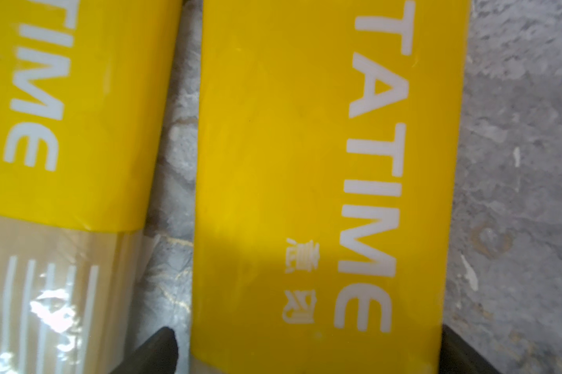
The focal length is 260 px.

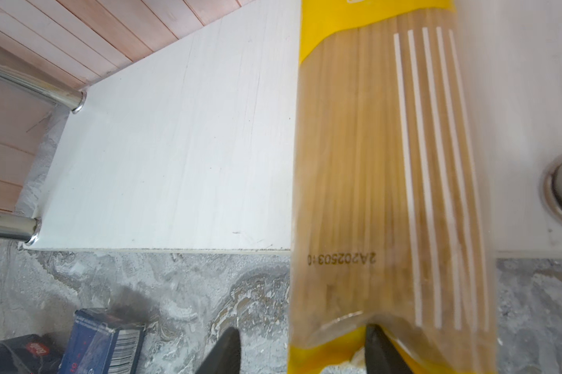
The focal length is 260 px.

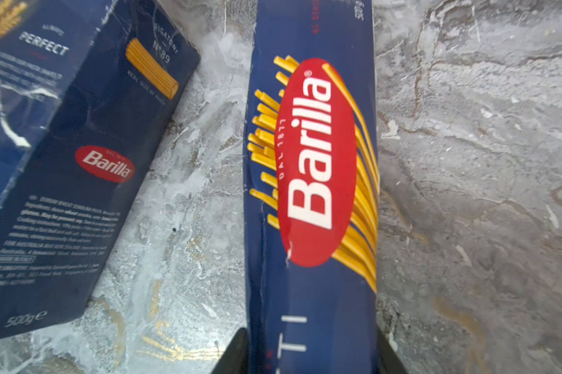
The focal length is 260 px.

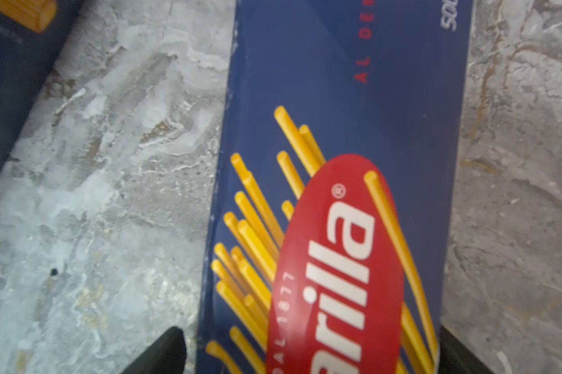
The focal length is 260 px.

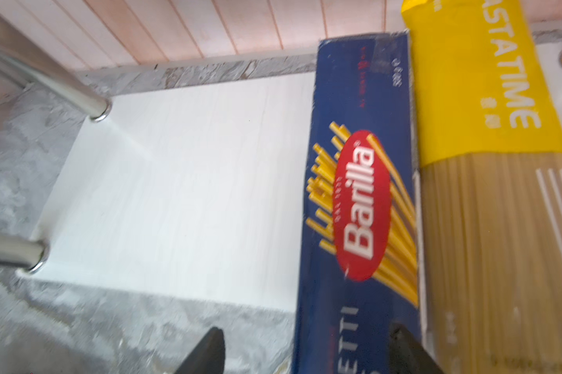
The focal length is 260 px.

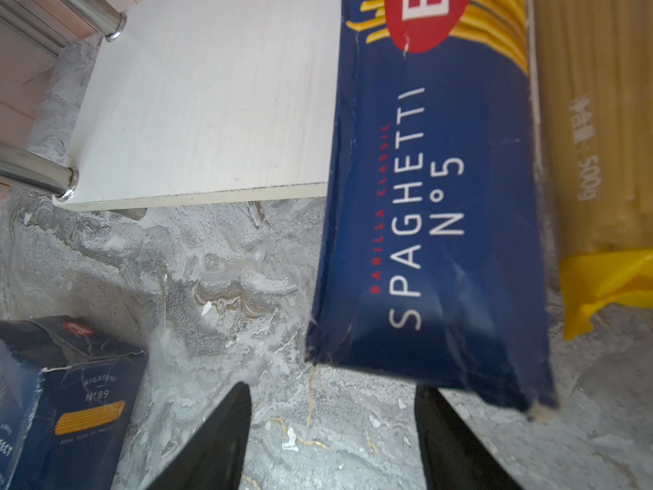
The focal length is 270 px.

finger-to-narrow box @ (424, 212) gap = 6.6 cm
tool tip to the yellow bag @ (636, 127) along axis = 1.9 cm
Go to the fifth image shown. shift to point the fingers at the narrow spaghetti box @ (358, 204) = 3.4 cm right; 1.4 cm up
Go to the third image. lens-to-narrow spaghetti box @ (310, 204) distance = 8.8 cm
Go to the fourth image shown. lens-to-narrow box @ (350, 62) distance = 7.0 cm
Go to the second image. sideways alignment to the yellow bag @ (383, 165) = 3.2 cm right
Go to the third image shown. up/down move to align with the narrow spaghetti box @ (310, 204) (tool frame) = 4.4 cm up
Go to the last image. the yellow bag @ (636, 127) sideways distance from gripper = 8.7 cm right
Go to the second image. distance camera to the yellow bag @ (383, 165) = 9.9 cm
